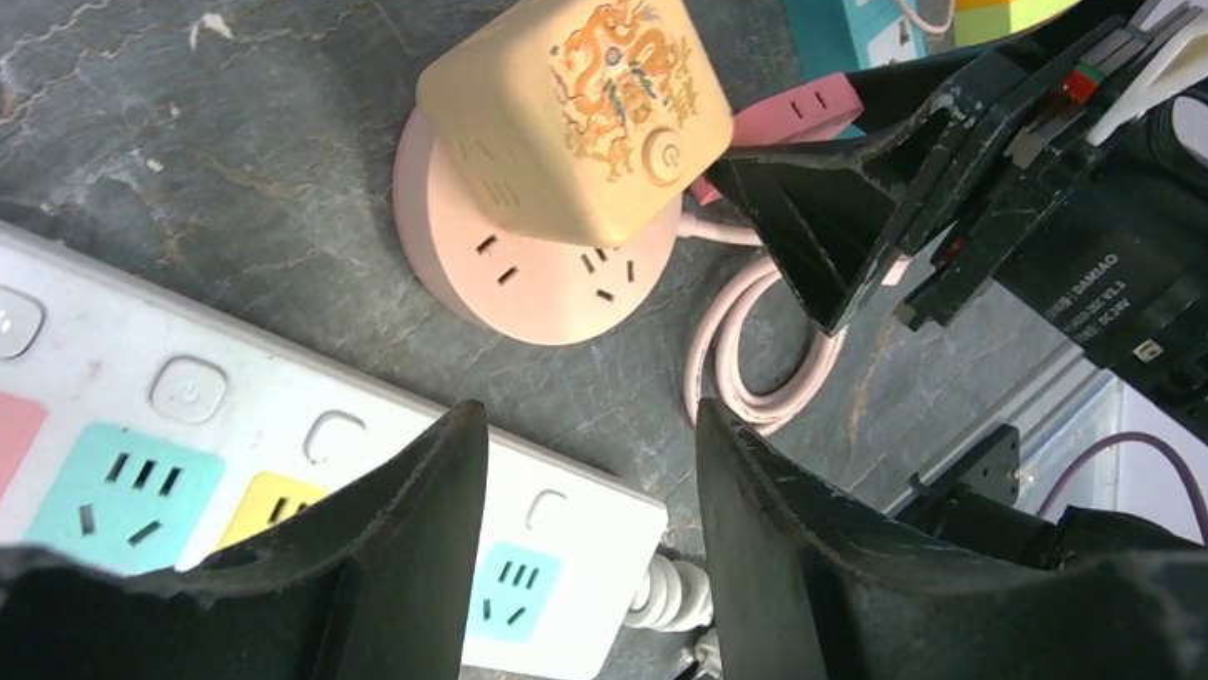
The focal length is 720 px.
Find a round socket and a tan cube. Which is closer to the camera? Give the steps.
Round socket: at (549, 290), depth: about 24.1 cm
Tan cube: at (574, 105), depth: about 16.6 cm
Comparison: 16.6 < 24.1
Closer: tan cube
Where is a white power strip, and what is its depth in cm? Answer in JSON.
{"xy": [112, 427], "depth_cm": 17.4}
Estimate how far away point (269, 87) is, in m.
0.206
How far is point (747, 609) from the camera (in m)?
0.099
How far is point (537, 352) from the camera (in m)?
0.277
